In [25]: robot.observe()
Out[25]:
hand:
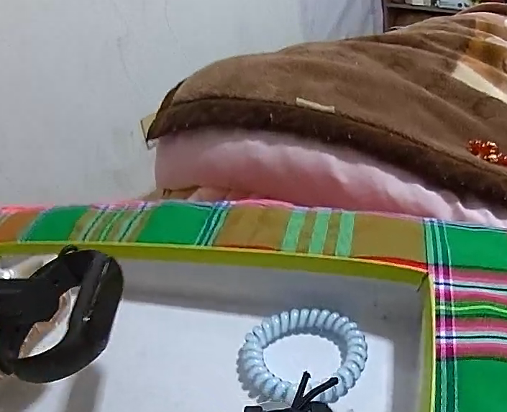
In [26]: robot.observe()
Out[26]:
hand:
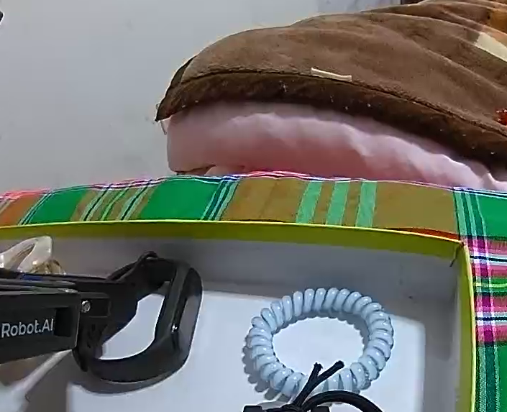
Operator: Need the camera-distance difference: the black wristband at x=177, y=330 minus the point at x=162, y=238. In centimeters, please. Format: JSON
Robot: {"result_cm": -3.9}
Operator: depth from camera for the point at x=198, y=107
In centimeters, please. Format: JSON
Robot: {"result_cm": 46.3}
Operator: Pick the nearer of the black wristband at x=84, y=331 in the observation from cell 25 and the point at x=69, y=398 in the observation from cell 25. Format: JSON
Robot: {"result": "black wristband at x=84, y=331 in the observation from cell 25"}
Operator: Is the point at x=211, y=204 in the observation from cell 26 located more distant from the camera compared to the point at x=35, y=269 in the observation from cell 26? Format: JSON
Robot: {"result": true}
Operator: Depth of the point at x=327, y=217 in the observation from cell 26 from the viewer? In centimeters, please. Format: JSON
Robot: {"result_cm": 22.8}
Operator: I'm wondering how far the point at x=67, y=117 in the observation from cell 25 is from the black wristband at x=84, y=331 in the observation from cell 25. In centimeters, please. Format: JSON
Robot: {"result_cm": 98.8}
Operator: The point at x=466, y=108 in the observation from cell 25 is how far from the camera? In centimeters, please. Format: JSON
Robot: {"result_cm": 47.8}
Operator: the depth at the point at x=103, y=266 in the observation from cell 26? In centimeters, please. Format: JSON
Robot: {"result_cm": 22.9}
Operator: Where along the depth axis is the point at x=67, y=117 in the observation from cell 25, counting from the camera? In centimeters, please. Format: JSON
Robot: {"result_cm": 100.7}
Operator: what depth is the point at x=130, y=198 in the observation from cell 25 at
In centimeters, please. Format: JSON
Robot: {"result_cm": 121.1}
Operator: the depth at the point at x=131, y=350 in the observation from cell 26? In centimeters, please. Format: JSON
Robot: {"result_cm": 18.1}
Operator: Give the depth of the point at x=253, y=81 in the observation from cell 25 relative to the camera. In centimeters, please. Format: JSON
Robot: {"result_cm": 47.9}
